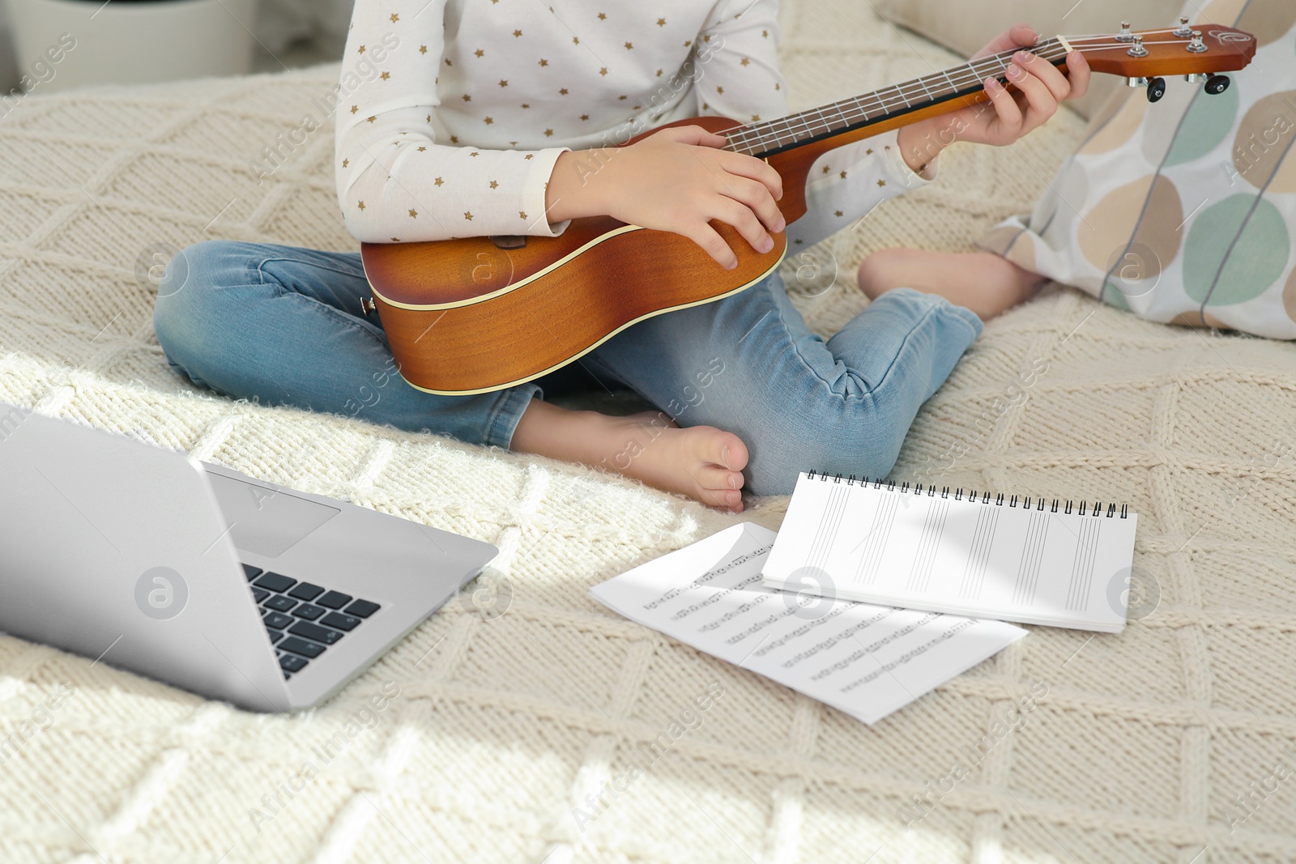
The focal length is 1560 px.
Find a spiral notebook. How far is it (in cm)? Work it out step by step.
Position in the image: (957, 552)
Endpoints: (781, 534), (1127, 570)
Apparent size = sqrt((1127 - 781)^2 + (570 - 534)^2) = 348 px
Real size ≈ 21.0 cm
Distance from the camera = focal length * real size / apparent size = 1560 * 21.0 / 348 = 94.1 cm
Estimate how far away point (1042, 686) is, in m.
0.855
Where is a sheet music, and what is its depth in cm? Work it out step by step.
Position in the image: (800, 627)
Endpoints: (594, 589), (1006, 647)
Apparent size = sqrt((1006 - 594)^2 + (647 - 589)^2) = 416 px
Real size ≈ 23.7 cm
Distance from the camera = focal length * real size / apparent size = 1560 * 23.7 / 416 = 88.9 cm
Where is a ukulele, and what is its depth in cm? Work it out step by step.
Position in the image: (665, 271)
Endpoints: (393, 349), (1235, 31)
Apparent size = sqrt((1235 - 393)^2 + (349 - 31)^2) = 900 px
Real size ≈ 61.9 cm
Distance from the camera = focal length * real size / apparent size = 1560 * 61.9 / 900 = 107.3 cm
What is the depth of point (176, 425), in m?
1.020
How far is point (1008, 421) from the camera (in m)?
1.103
